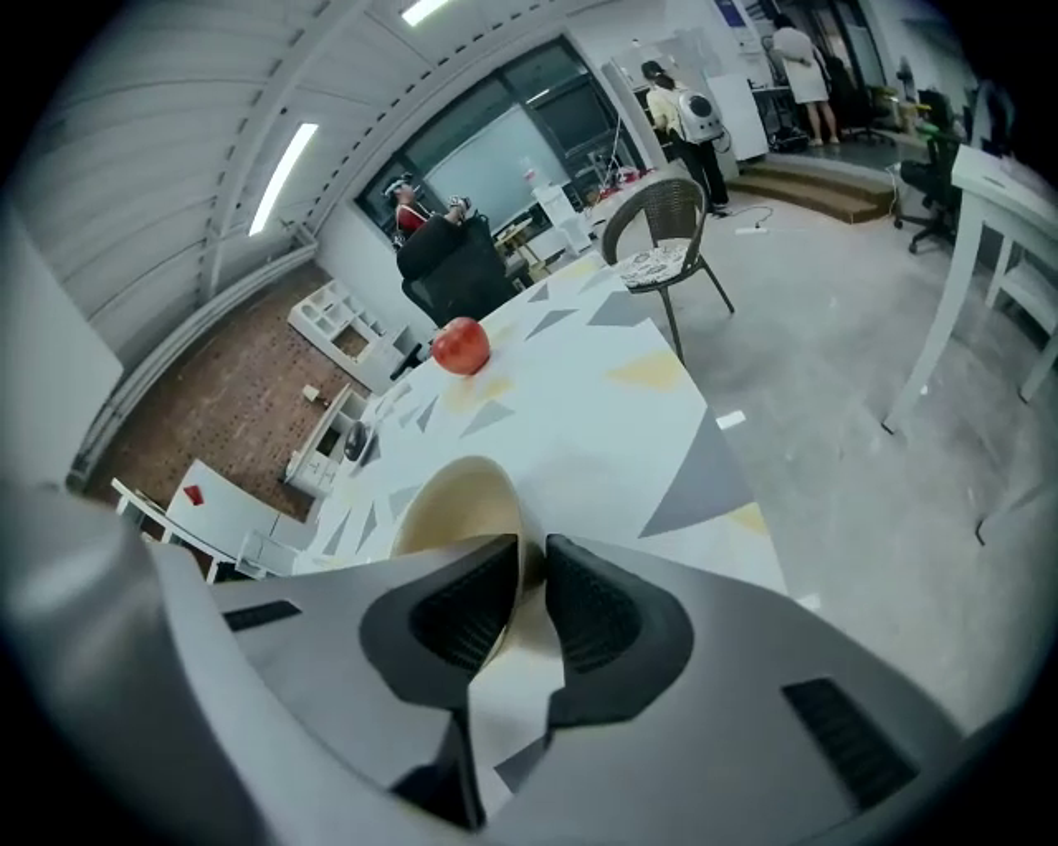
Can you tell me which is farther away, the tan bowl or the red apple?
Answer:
the red apple
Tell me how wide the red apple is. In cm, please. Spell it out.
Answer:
eight centimetres
